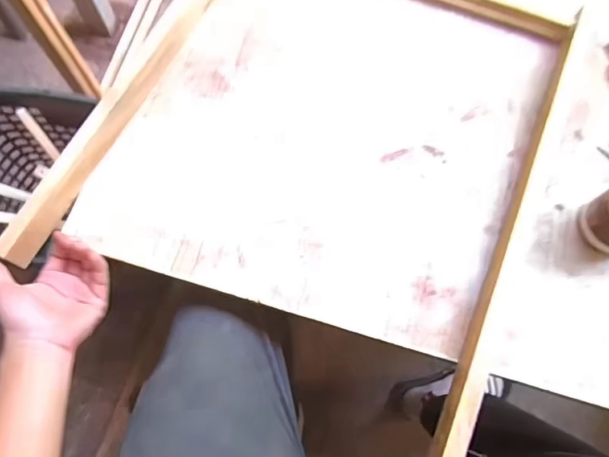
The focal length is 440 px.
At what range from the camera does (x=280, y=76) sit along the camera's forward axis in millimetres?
598

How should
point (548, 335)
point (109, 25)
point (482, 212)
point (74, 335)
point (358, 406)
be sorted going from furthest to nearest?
point (109, 25), point (358, 406), point (482, 212), point (548, 335), point (74, 335)

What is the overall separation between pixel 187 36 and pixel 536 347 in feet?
1.862

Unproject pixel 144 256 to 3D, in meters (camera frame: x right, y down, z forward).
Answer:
(-0.181, 0.033, 0.487)

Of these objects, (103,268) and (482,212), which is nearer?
(103,268)

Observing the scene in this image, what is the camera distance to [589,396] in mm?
458

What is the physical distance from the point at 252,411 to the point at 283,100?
15.25 inches

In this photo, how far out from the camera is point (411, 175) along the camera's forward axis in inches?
21.28

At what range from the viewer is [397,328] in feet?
1.539

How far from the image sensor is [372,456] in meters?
0.941

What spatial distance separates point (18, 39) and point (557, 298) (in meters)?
1.614

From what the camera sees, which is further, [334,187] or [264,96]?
[264,96]

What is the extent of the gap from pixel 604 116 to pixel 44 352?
2.298 ft

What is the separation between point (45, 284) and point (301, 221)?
0.935 feet

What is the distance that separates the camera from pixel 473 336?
0.441 metres

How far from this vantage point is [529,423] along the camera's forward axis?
68.2 centimetres

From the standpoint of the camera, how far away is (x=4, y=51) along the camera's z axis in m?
1.382

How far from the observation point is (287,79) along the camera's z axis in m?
0.597

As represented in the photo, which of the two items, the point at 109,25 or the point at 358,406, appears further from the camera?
the point at 109,25

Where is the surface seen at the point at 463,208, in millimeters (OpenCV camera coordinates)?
(186, -22, 529)

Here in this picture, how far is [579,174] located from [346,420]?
714mm

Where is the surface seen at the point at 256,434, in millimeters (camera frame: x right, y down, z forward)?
(-52, 222, 460)

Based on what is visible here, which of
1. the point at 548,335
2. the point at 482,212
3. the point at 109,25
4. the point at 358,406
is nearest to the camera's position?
the point at 548,335
